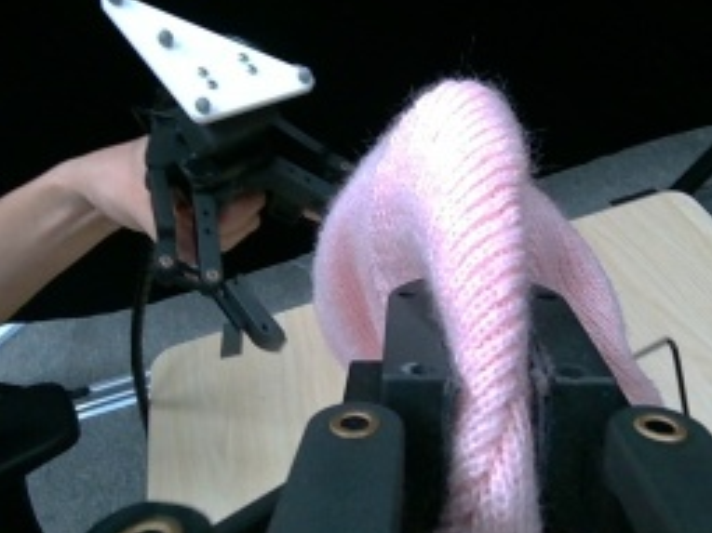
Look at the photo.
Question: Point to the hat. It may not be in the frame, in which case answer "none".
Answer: (476, 311)

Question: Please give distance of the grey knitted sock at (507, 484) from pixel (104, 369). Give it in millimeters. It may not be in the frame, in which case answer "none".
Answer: none

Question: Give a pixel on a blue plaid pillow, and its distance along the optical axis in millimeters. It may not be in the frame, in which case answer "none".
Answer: none

